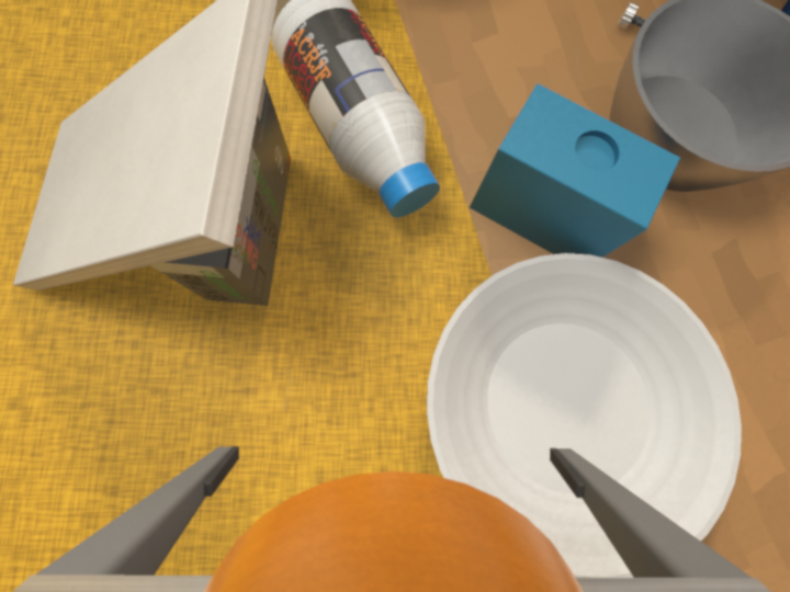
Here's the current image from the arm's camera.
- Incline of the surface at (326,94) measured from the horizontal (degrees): 44 deg
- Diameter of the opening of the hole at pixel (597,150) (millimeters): 21 millimeters
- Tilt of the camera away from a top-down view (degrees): 14 deg
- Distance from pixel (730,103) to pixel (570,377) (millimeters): 211 millimeters
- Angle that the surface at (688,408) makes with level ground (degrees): 34 deg
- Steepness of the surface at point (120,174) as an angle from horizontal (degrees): 38 deg
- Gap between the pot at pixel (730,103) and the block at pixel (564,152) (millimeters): 19 millimeters
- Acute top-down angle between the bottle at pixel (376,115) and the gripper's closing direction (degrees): 61 deg
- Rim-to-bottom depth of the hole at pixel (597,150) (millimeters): 4 millimeters
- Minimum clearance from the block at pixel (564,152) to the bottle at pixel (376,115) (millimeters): 21 millimeters
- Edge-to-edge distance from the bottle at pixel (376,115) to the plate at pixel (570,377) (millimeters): 54 millimeters
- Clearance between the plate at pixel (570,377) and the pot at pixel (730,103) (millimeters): 59 millimeters
